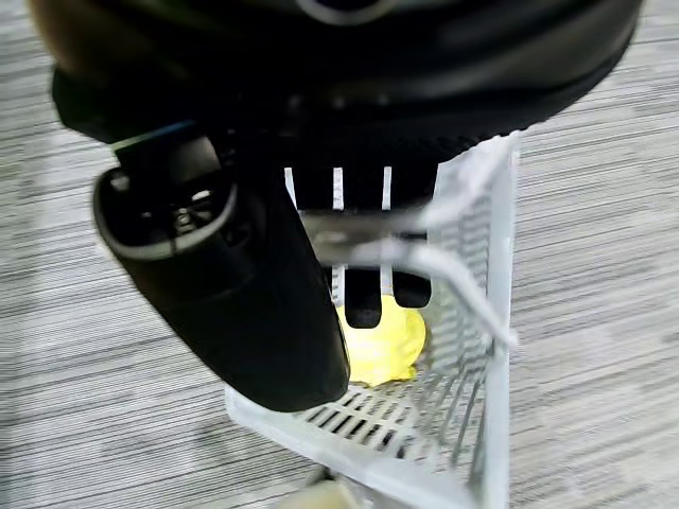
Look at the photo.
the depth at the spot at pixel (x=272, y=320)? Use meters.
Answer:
0.066
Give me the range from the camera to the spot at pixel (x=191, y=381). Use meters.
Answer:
0.607
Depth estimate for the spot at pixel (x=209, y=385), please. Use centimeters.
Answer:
60.2
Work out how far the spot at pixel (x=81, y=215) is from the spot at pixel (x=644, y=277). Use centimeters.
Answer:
123.6
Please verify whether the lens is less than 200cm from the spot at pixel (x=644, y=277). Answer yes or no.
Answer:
yes
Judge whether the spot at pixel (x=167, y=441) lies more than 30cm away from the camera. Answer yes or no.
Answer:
yes
